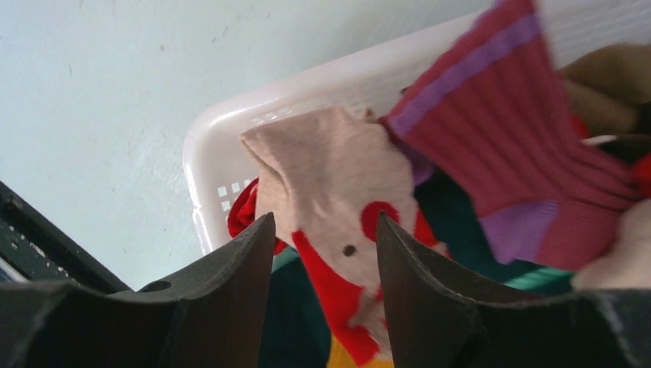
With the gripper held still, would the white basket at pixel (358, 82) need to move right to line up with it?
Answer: No
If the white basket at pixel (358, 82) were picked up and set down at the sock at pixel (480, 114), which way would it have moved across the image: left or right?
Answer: Right
